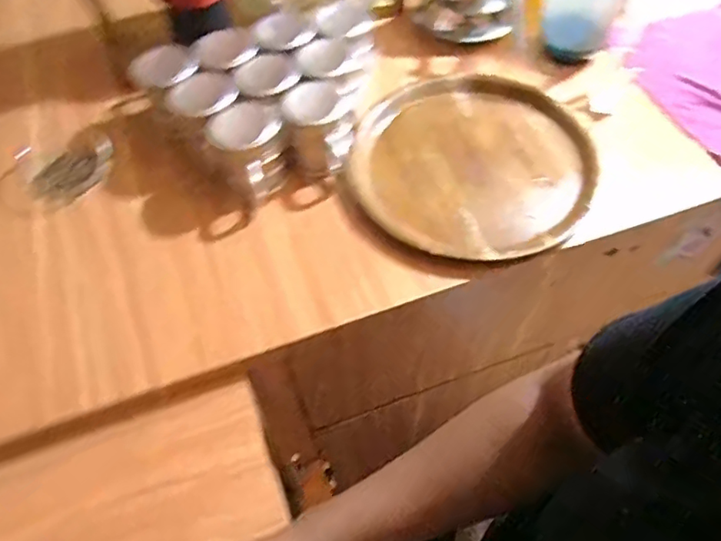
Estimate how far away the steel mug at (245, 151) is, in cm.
63.9
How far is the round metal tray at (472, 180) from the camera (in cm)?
68.4
